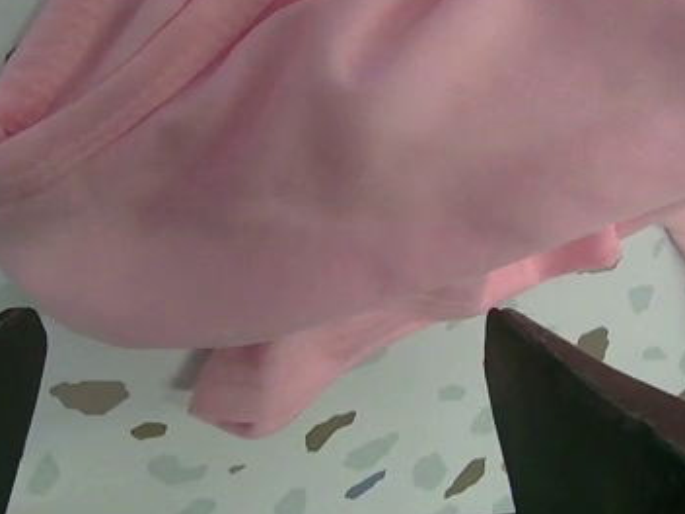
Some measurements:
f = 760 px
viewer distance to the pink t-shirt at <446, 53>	14.8 cm.
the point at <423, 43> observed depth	14.7 cm.
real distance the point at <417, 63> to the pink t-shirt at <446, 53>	0.6 cm.
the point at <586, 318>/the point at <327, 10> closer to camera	The point at <327, 10>.
